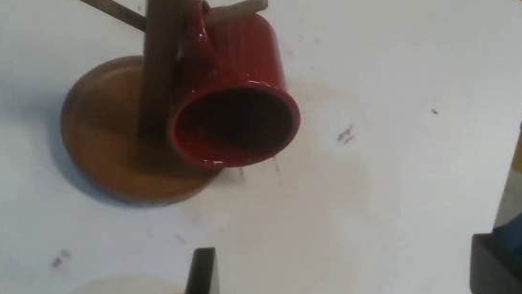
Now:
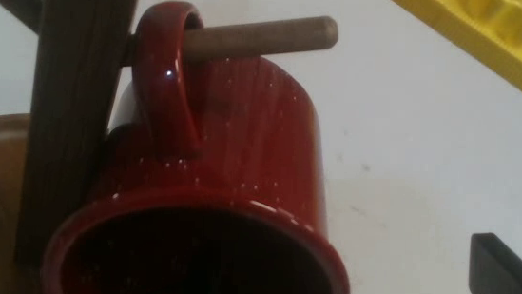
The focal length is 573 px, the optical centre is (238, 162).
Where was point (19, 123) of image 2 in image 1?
[113, 61]
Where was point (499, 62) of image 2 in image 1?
out of view
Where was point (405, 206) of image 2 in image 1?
[346, 59]
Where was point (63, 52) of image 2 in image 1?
[155, 36]
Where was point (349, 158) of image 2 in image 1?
[307, 36]
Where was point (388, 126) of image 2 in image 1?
[332, 6]
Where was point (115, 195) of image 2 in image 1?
[190, 91]
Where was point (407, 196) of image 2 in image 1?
[347, 52]
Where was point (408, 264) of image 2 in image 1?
[350, 95]
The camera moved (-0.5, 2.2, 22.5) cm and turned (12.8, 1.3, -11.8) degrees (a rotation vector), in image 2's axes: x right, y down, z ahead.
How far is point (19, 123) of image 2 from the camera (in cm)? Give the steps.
Same point in image 1: (113, 61)
Lens distortion: small
Corrected for the turn = (113, 61) rotated by (-12.8, -1.3, 11.8) degrees = (112, 165)
Parallax in x = 112 - 19 = 93 px
Pixels from centre = 112 - 238 = -126 px
Depth = (focal length × move right - pixels from centre × move ahead) / parallax = (573 × (-0.5) - (-126) × 22.5) / 93 = (-286.5 - (-2835)) / 93 = 2548.5 / 93 = 27.4 cm
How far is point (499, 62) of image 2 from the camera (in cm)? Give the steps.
Same point in image 1: out of view, so can't triangulate
Depth ≈ 76.1 cm
